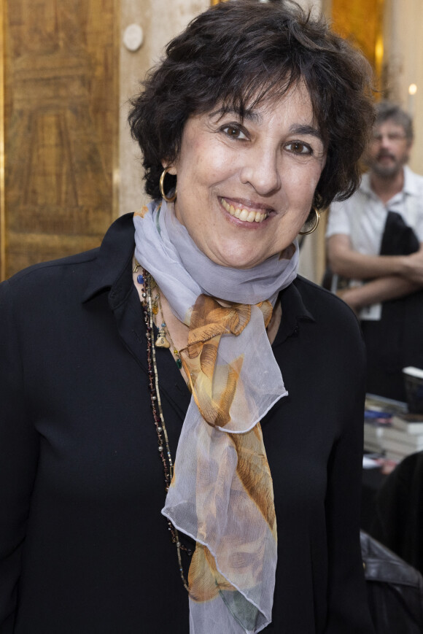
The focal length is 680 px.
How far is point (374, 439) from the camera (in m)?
2.920
